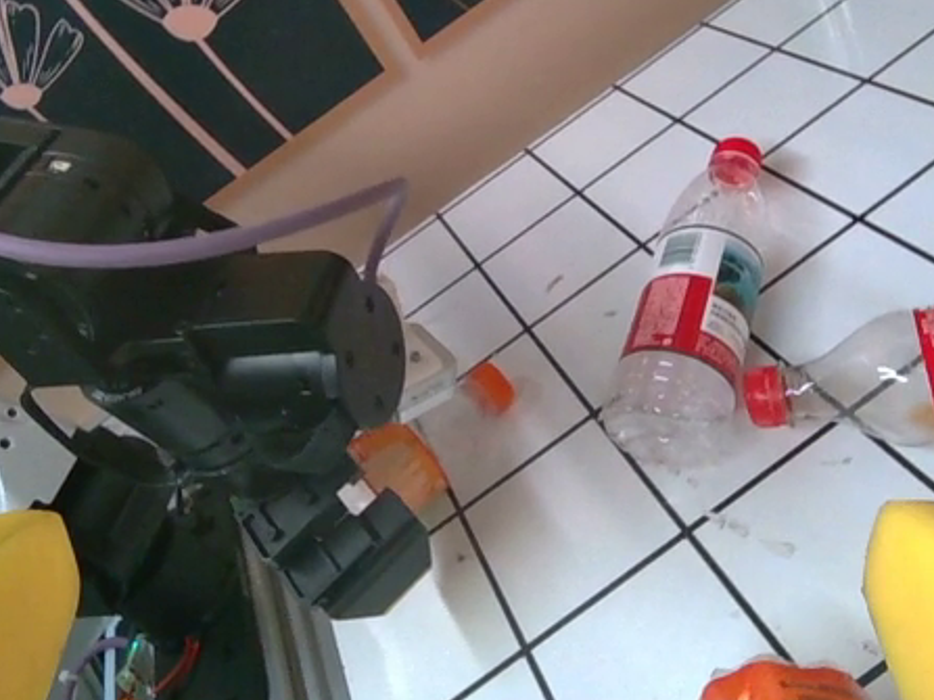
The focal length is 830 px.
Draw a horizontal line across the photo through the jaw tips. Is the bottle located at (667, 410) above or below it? The bottle located at (667, 410) appears above the jaw tips in the photo.
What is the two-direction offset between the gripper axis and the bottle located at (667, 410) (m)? Move the gripper 0.108 meters right and 0.190 meters down.
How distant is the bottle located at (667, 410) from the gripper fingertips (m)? 0.349 meters from the fingertips.
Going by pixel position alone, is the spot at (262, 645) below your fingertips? Yes.
